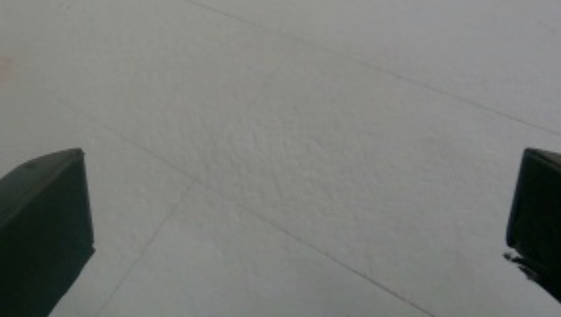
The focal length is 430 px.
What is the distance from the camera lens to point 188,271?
0.18 metres

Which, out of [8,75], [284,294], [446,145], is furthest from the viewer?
[8,75]

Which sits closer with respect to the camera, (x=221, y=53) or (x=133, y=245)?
(x=133, y=245)

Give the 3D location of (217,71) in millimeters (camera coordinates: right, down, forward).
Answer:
(-34, -46, 223)

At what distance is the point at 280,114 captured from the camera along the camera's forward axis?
0.21 metres

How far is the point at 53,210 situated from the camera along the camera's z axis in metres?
0.07

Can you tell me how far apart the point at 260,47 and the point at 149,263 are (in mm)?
123

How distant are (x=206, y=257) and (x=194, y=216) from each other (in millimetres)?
19

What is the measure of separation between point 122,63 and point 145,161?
0.221 ft

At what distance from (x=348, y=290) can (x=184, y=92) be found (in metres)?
0.13

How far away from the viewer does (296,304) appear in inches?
6.63

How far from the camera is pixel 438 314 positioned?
162mm

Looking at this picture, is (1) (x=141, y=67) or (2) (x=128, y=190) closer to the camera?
(2) (x=128, y=190)

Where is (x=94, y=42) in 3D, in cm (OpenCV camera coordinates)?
(-11.1, -7.0, 24.4)

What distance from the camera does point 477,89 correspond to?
20.3cm

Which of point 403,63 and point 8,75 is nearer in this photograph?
point 403,63

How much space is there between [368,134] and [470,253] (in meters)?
0.06

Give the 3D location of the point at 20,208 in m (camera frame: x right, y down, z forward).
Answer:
(-0.042, 0.008, 0.066)

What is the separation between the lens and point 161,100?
8.61 inches

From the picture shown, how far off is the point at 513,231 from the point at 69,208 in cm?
9.2

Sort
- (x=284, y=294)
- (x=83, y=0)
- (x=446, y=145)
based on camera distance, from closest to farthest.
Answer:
(x=284, y=294), (x=446, y=145), (x=83, y=0)

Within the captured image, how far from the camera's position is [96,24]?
0.824 feet

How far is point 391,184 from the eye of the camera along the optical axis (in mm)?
186
